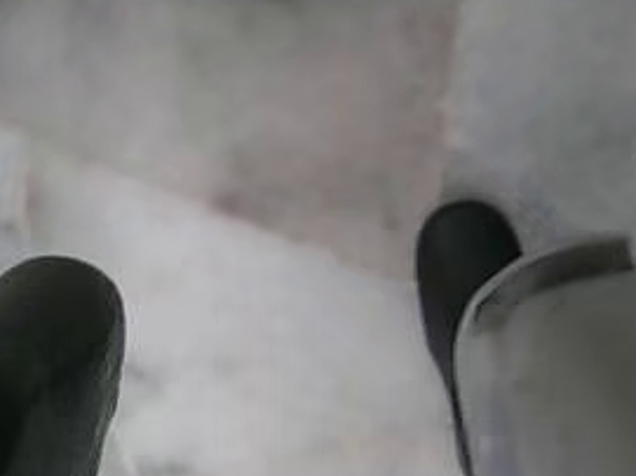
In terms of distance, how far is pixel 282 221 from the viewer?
0.62 metres

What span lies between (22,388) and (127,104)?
55.4 centimetres

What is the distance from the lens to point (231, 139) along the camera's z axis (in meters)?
0.61

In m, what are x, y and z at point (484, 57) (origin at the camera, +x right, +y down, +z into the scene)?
(0.105, -0.113, 0.597)

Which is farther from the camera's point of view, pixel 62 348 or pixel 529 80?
pixel 529 80

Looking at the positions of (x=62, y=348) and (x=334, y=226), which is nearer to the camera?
(x=62, y=348)

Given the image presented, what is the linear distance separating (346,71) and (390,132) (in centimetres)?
4.8

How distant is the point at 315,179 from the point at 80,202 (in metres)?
0.15

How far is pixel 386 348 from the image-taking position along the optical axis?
0.62m

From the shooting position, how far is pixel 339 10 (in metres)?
0.60

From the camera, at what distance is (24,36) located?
61.2 centimetres

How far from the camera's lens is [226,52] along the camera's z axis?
1.988 ft

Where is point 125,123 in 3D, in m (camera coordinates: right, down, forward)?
(-0.123, -0.073, 0.615)

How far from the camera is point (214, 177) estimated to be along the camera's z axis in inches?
24.23

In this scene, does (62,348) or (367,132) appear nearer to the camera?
(62,348)

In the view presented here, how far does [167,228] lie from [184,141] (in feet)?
0.19

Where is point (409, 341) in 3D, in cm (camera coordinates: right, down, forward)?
(6.1, 6.9, 62.2)

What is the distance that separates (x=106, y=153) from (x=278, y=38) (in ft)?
0.44

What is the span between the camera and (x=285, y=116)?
60.8 cm

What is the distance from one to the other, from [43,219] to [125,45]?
125mm

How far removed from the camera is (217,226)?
619mm
